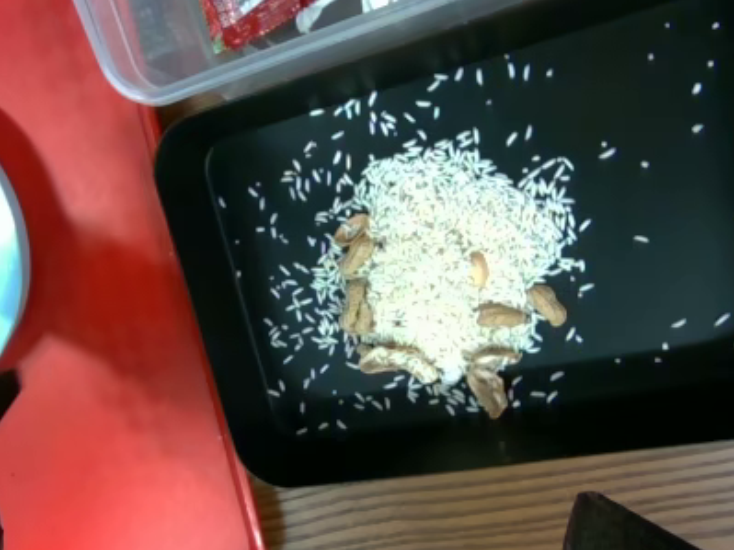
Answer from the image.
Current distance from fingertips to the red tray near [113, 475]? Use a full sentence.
Distance from the claw tips to the red tray near [113, 475] is estimated at 0.307 m.
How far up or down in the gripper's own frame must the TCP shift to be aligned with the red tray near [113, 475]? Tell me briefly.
Move 0.184 m down.
